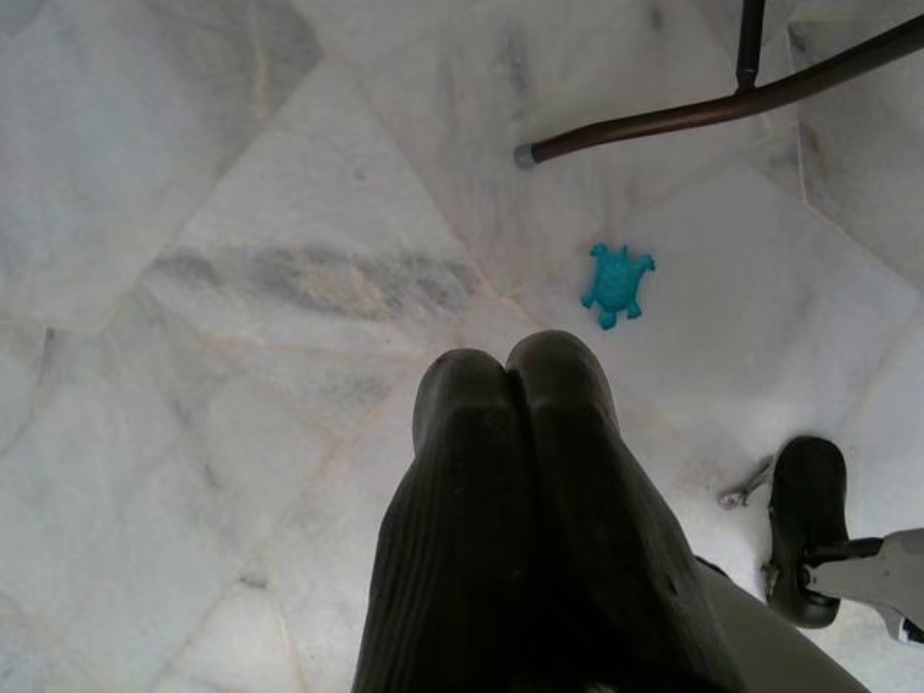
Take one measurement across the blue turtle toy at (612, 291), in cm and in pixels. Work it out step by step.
True span ≈ 9.2 cm
Opposite edges: (602, 328), (626, 248)
Span in pixels = √((626 - 602)² + (328 - 248)²) = 84 px
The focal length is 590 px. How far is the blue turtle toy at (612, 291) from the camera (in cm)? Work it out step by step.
Distance = focal length · true span / span in pixels = 590 · 9.2 / 84 = 64.6 cm
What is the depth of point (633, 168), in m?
0.658
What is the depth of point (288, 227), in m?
0.690
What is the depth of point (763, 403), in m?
0.631
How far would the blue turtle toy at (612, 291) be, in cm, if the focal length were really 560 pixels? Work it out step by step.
Distance = focal length · true span / span in pixels = 560 · 9.2 / 84 = 61.3 cm
